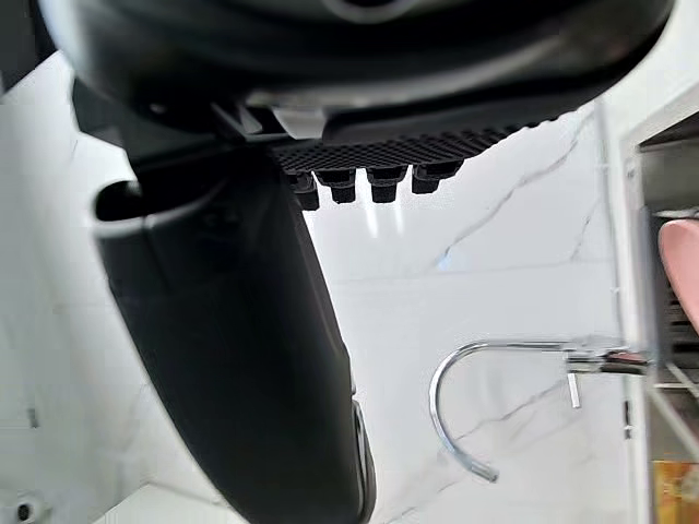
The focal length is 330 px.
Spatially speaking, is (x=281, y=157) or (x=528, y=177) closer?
(x=281, y=157)

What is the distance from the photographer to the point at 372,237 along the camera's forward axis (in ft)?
2.516

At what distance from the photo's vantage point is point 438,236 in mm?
702

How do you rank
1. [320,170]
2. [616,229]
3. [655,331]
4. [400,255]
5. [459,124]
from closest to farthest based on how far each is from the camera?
1. [459,124]
2. [320,170]
3. [655,331]
4. [616,229]
5. [400,255]

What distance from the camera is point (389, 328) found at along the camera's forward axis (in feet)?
2.568

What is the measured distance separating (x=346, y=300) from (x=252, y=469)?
2.488ft

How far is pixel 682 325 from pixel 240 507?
0.558m

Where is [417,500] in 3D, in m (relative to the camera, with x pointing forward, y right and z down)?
(0.819, 0.152, 0.583)

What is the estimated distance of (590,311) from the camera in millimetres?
602

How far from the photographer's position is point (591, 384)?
0.619 m

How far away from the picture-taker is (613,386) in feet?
1.982

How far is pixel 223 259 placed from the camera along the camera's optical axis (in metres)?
0.050

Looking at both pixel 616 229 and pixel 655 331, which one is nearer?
pixel 655 331

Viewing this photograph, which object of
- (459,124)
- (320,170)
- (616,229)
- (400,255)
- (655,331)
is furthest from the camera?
(400,255)

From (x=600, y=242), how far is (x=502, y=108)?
66.7cm

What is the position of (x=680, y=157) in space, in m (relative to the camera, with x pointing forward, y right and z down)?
(0.394, 0.397, -0.135)

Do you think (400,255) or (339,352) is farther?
(400,255)

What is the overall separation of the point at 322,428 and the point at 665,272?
524 millimetres

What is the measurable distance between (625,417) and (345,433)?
76.7cm

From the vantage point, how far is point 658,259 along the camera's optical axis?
0.411 metres

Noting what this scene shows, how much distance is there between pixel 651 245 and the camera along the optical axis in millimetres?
411

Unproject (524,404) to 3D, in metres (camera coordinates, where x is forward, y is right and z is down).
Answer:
(0.676, 0.346, 0.283)

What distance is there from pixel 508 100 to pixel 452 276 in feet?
2.218
